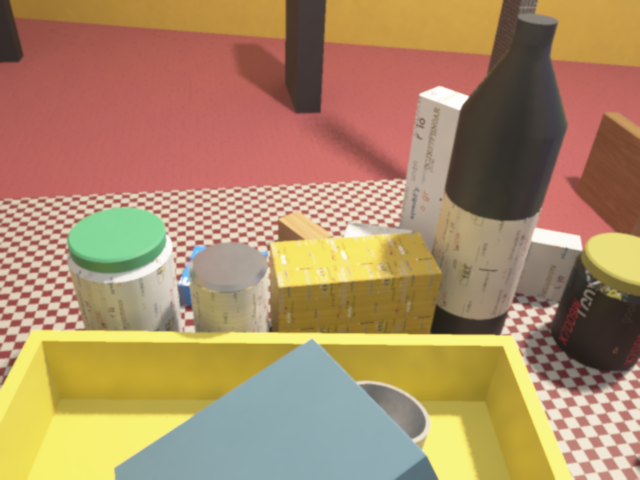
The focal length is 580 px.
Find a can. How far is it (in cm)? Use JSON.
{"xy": [229, 289], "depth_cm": 45.7}
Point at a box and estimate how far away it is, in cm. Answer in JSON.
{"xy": [354, 285], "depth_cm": 50.9}
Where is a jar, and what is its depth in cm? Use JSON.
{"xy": [124, 272], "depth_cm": 46.4}
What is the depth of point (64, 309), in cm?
60.3
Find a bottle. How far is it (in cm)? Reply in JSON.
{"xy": [498, 183], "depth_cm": 47.5}
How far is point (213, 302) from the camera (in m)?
0.46
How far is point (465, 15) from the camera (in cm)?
330.6
